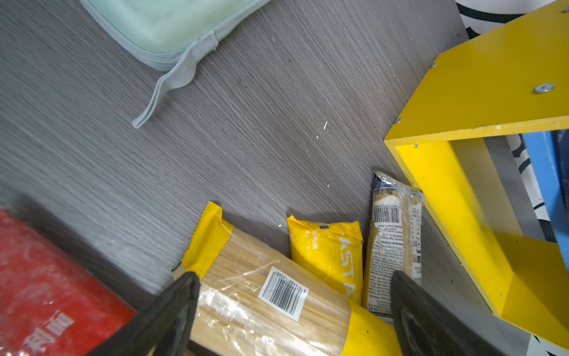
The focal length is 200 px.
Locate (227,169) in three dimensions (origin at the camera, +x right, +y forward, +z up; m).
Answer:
(-0.061, 0.187, 0.001)

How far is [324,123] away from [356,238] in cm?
13.1

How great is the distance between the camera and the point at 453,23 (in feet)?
1.19

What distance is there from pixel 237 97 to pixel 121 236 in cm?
14.3

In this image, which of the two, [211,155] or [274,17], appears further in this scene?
[274,17]

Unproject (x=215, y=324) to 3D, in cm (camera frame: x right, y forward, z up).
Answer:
(-5.8, 15.1, -11.0)

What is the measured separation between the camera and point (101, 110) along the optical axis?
14.6 cm

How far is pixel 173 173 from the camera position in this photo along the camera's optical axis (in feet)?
0.55

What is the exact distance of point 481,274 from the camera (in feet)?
1.29

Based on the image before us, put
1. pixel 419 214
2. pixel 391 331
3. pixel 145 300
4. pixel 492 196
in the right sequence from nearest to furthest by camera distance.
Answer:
pixel 145 300 → pixel 391 331 → pixel 419 214 → pixel 492 196

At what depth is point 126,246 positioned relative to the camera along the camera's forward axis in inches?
6.08

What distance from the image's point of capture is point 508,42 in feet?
0.79

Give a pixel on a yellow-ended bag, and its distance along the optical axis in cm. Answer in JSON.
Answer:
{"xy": [261, 286], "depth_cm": 16.9}

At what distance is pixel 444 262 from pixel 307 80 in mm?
379

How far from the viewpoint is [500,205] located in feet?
1.41

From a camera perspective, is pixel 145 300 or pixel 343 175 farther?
pixel 343 175

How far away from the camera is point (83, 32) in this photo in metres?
0.14

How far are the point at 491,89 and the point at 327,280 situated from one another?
25.3 cm
